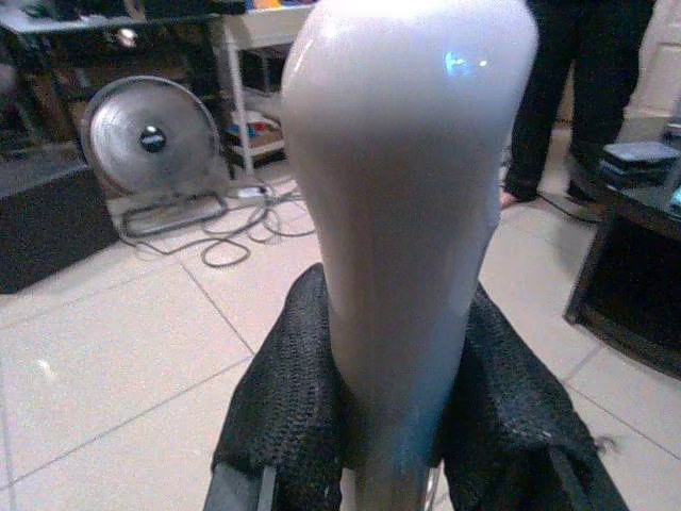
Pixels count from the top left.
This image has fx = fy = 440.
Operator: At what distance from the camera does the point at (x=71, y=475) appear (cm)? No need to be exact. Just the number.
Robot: 82
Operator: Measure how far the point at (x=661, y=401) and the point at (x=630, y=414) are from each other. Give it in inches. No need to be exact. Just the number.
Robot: 4
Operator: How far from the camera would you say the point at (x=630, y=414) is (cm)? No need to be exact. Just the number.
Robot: 92
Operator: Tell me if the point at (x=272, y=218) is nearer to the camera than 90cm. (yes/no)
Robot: no
